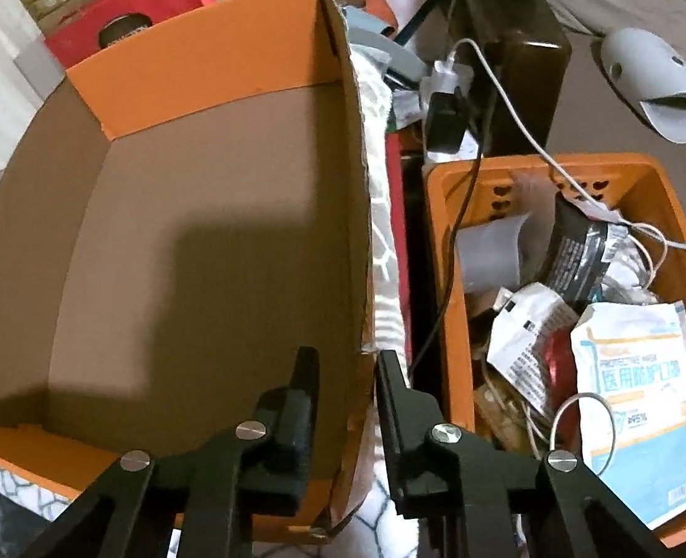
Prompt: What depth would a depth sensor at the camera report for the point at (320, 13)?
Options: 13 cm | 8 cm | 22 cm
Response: 22 cm

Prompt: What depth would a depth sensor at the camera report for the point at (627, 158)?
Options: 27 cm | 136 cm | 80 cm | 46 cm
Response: 27 cm

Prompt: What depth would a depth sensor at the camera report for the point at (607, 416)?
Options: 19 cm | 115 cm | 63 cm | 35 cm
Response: 19 cm

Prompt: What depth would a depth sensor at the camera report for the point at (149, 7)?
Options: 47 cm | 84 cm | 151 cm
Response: 47 cm

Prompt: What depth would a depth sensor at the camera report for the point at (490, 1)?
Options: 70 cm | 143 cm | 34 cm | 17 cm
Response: 34 cm

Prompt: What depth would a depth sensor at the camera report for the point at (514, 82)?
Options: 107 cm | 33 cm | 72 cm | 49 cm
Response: 33 cm

